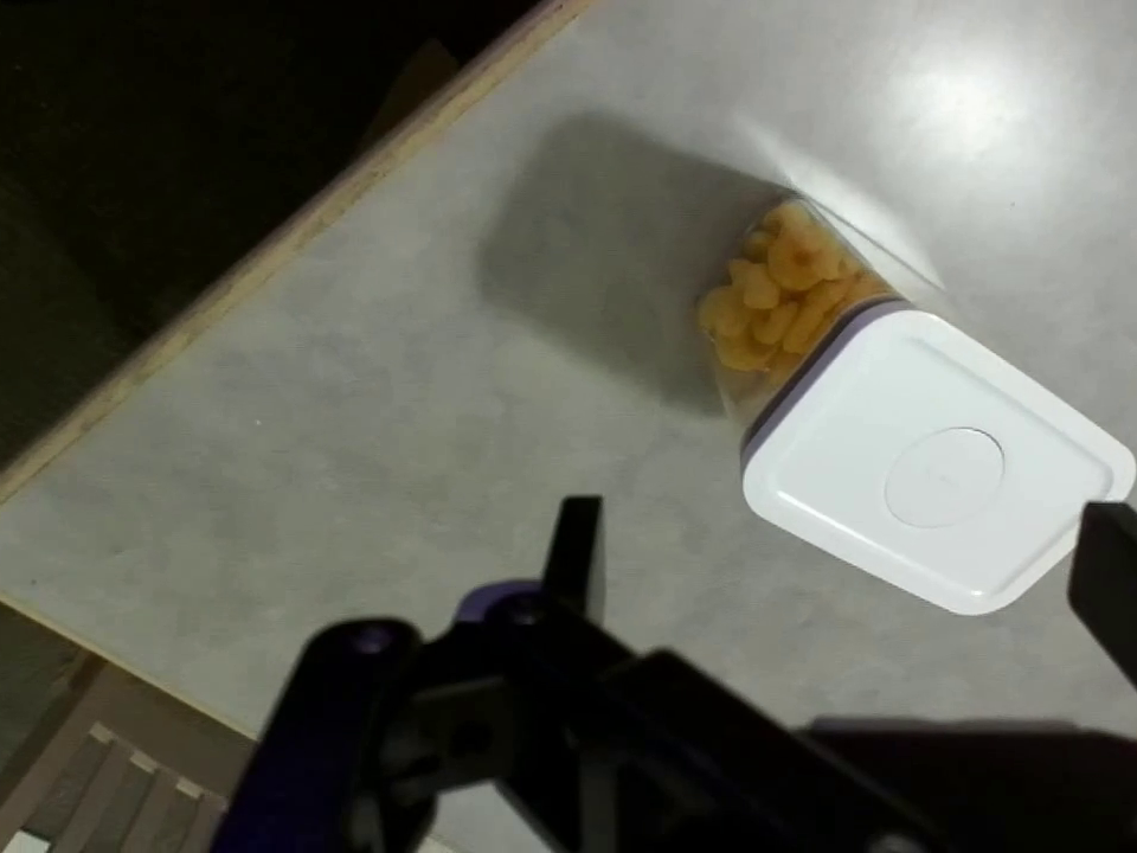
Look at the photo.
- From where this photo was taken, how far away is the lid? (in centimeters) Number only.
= 35.6
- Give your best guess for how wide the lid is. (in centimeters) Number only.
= 10.7
